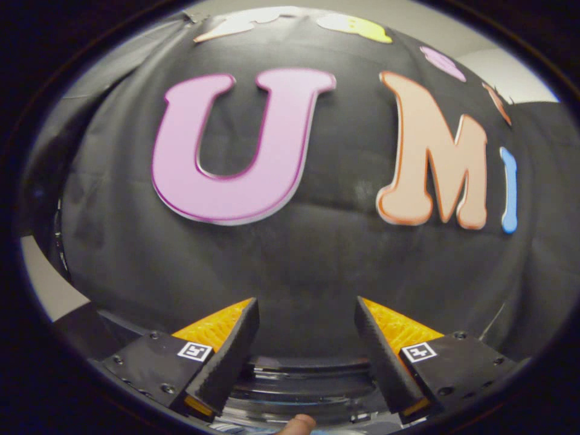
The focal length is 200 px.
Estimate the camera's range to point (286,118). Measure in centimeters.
26.3
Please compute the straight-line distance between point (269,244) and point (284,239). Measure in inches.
1.0
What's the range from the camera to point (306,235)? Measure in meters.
0.287
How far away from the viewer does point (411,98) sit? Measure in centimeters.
23.2
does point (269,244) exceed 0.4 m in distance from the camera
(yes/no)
no
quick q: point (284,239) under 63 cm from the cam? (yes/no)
yes
